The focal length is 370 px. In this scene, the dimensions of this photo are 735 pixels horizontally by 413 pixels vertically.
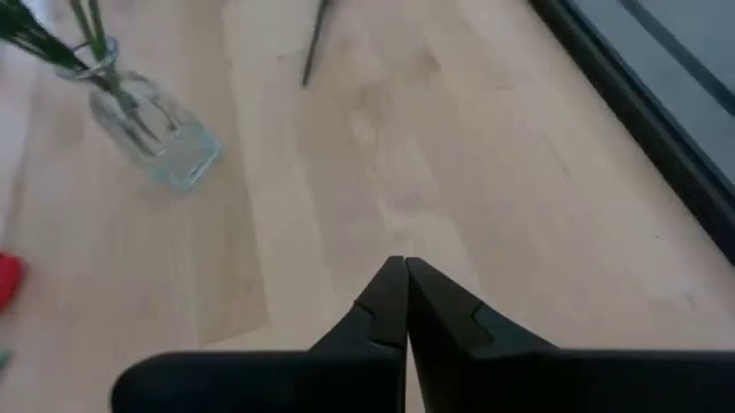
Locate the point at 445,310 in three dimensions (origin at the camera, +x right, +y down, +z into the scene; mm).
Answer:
(15, 20, 72)

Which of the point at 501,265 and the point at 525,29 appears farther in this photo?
the point at 525,29

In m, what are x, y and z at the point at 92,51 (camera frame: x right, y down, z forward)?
(-0.160, -0.091, 0.212)

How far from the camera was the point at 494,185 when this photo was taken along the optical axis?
10.93 inches

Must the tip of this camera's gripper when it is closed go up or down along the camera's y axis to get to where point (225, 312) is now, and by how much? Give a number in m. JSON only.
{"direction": "down", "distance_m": 0.051}

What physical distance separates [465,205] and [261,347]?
0.558 ft

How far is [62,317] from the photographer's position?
0.833 feet

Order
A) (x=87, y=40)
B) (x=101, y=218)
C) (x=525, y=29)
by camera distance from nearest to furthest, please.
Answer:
(x=87, y=40), (x=101, y=218), (x=525, y=29)

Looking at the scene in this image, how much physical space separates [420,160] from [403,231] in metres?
0.063

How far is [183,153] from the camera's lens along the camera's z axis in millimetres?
295

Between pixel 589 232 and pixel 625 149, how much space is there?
0.082 metres

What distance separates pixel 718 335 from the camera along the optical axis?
0.220m

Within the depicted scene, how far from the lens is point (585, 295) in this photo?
0.236 metres

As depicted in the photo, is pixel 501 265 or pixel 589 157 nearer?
pixel 501 265

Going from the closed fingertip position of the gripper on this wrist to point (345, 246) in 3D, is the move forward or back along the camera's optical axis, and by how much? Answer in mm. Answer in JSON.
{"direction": "forward", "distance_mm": 155}

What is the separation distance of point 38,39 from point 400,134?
0.745ft

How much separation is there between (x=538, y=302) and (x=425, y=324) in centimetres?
18.9

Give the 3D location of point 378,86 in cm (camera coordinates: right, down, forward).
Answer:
(0.8, -10.9, 33.1)

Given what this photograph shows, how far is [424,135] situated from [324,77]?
11.2 cm

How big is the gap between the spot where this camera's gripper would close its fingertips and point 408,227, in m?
0.159

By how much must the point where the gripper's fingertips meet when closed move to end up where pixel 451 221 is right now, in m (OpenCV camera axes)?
(0.049, -0.009, 0.157)

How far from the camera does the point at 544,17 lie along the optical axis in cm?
35.8

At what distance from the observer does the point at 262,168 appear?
299mm

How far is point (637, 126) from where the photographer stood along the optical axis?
28.4 cm

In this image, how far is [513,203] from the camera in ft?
0.884

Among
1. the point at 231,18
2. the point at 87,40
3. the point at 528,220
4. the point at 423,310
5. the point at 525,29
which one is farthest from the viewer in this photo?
the point at 231,18

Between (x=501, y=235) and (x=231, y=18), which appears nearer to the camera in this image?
(x=501, y=235)
